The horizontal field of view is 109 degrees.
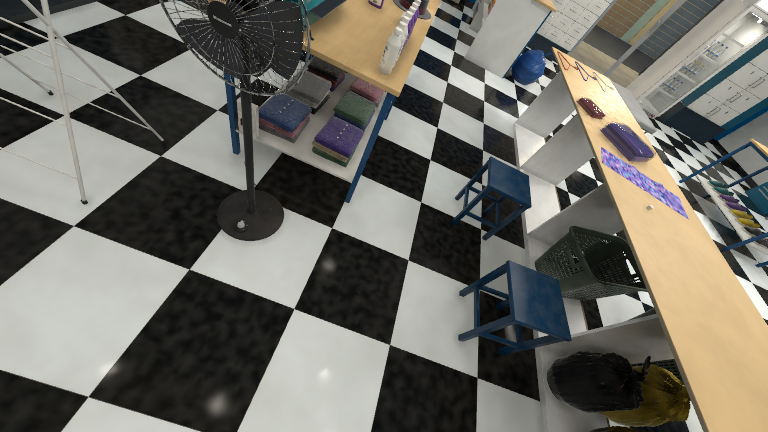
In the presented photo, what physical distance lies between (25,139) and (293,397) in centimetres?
174.3

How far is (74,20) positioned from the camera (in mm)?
1815

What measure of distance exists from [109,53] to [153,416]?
214.2cm

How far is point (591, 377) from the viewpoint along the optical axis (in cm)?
128.8

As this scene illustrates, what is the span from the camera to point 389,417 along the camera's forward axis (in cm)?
119.8

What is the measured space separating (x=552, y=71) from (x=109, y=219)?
632.0 cm

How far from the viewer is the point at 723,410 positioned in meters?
0.815

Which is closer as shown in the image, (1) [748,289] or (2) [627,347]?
(2) [627,347]

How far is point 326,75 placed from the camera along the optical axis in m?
1.947

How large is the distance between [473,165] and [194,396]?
2384mm

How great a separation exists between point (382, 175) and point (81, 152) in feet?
5.323

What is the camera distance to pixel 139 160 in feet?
4.741

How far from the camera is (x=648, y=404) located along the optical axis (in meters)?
1.284

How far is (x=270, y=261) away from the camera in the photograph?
139.1 centimetres

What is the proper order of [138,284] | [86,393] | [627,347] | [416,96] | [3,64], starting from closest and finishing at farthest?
[86,393]
[138,284]
[627,347]
[3,64]
[416,96]

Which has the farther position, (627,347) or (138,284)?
(627,347)

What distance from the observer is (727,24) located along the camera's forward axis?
14.075 feet

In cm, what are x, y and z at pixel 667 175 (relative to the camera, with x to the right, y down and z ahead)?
(181.3, -25.9, 176.2)

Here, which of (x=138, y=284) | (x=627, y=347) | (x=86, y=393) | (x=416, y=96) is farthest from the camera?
(x=416, y=96)

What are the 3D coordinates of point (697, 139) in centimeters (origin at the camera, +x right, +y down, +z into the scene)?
(665.3, -162.3, 584.5)

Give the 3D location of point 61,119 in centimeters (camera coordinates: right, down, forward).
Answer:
(-166.5, -49.8, 142.2)

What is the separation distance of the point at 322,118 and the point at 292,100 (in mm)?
236

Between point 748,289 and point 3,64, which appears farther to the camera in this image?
point 748,289
